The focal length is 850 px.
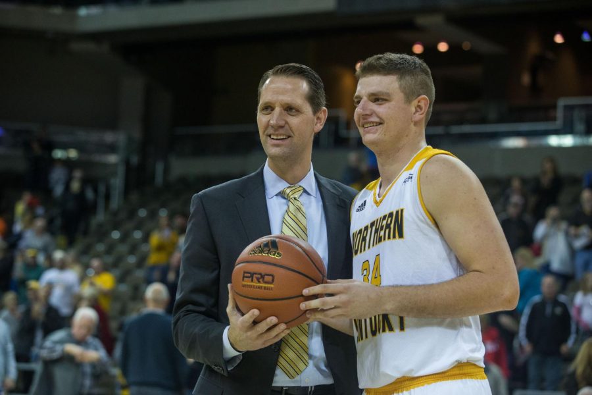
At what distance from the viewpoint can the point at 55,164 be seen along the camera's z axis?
17.8 metres

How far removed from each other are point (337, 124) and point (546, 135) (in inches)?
170

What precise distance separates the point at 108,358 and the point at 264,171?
7.27 metres

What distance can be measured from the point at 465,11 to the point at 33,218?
29.5ft

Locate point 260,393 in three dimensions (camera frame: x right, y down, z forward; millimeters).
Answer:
(-141, 784, 3418)

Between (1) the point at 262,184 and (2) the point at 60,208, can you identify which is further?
(2) the point at 60,208

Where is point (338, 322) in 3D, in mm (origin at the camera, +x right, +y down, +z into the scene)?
(171, 504, 3432)

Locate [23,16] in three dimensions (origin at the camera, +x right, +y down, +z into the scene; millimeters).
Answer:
(-6030, -4008, 18875)

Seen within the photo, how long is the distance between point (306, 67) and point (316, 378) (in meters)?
1.35

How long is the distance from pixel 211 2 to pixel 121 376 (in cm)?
993

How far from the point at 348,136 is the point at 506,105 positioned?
3.80 meters

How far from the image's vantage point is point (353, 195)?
4023mm

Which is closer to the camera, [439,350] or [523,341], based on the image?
[439,350]

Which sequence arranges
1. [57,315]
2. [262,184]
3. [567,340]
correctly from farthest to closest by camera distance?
[57,315], [567,340], [262,184]

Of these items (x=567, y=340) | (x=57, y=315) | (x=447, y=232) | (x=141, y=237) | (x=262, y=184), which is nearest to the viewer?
(x=447, y=232)

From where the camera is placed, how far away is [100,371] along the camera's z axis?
9656mm

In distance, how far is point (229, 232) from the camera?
3598 millimetres

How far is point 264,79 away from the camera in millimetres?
3770

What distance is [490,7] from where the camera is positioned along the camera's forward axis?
15.4 metres

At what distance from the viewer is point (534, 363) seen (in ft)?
30.2

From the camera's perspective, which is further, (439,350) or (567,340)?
(567,340)

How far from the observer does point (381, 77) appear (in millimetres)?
3340

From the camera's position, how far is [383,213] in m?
3.30
